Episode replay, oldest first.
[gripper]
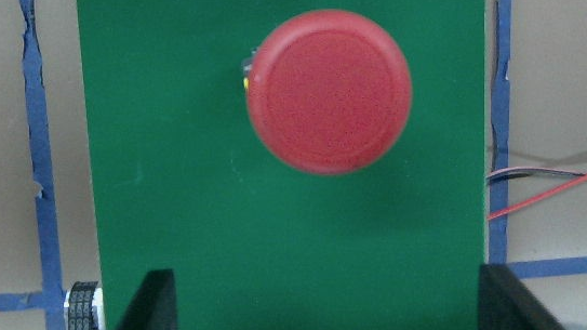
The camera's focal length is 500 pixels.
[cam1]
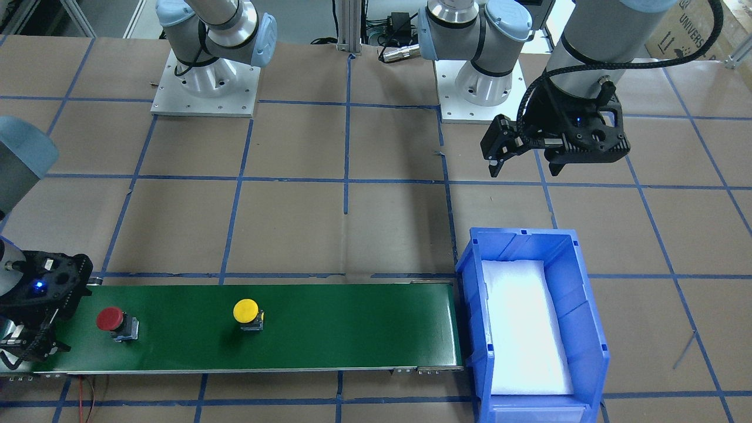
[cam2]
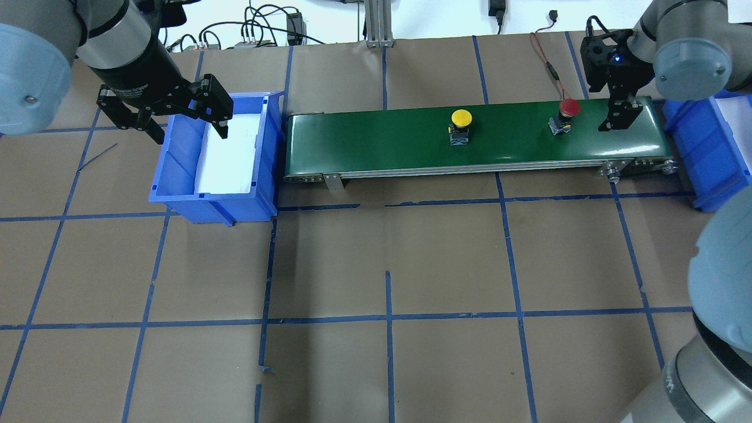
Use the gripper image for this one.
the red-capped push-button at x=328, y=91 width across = 48 mm
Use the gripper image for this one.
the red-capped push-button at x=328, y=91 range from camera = 142 mm
